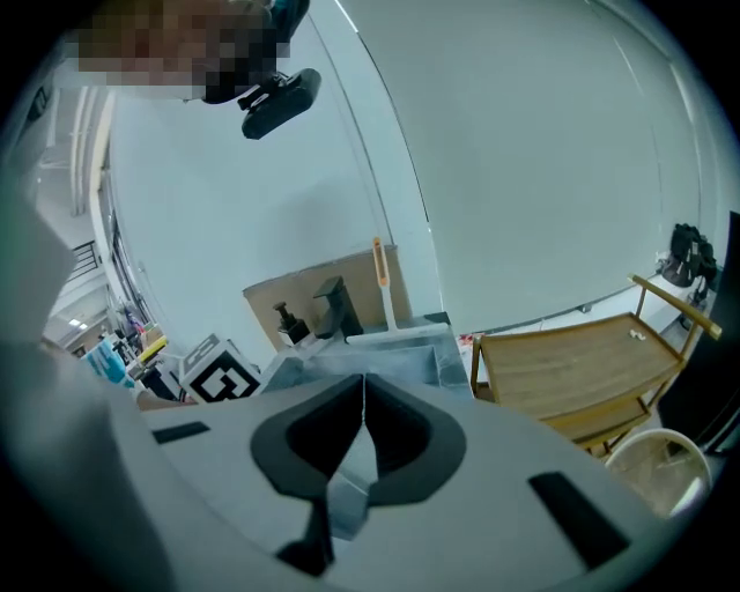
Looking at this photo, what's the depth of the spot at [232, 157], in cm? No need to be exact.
40
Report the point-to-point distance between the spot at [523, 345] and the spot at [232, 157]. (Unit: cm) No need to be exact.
108
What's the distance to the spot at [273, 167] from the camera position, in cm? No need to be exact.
41
